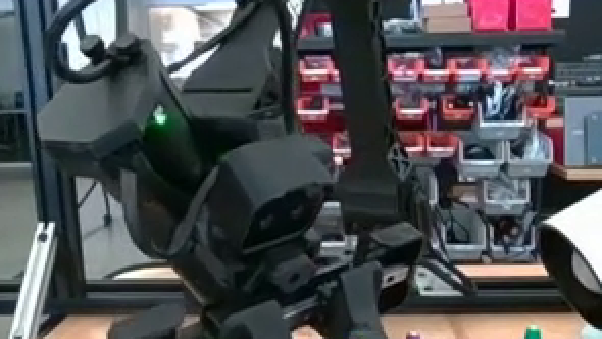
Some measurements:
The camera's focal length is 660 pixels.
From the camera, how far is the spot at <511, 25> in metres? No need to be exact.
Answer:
2.24 m
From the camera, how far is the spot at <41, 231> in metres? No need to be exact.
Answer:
0.70 m
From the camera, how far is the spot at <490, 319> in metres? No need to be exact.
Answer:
0.68 m
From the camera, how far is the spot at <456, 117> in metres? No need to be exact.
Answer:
2.27 m
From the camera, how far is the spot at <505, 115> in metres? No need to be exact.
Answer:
2.24 m
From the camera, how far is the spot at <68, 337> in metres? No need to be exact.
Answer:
0.66 m
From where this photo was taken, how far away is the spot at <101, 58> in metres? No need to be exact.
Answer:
0.35 m
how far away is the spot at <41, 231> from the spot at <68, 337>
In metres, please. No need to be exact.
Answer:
0.12 m
